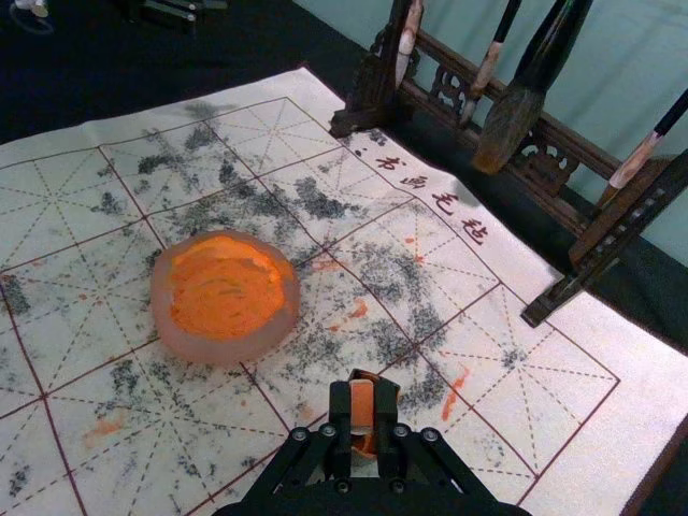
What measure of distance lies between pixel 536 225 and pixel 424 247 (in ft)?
0.383

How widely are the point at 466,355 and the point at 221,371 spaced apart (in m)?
0.156

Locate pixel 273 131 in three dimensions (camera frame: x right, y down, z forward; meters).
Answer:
(-0.066, -0.123, 0.412)

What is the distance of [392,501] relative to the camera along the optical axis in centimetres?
9.6

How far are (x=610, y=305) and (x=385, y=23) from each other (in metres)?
0.408

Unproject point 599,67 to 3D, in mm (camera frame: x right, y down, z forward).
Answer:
(222, -164, 360)

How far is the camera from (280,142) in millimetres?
403

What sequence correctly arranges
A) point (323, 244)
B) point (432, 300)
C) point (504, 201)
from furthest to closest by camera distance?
1. point (504, 201)
2. point (323, 244)
3. point (432, 300)

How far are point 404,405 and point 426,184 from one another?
0.203 m

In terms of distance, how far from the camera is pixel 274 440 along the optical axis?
23.0cm

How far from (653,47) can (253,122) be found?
1.128ft

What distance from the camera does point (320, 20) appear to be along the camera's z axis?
0.590 metres

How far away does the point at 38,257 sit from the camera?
286 mm

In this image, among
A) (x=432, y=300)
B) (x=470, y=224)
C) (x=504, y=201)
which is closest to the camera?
(x=432, y=300)

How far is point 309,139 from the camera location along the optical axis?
1.351 ft

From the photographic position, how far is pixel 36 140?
0.355 metres

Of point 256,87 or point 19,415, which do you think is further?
point 256,87

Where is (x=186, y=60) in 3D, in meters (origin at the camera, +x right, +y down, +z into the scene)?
(-0.174, -0.223, 0.473)

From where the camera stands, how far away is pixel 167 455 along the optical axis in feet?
0.718

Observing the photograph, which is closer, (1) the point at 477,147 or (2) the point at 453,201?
(1) the point at 477,147

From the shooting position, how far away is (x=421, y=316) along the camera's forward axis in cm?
29.4

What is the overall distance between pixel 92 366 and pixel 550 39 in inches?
13.04

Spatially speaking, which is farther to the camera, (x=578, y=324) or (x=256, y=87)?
(x=256, y=87)
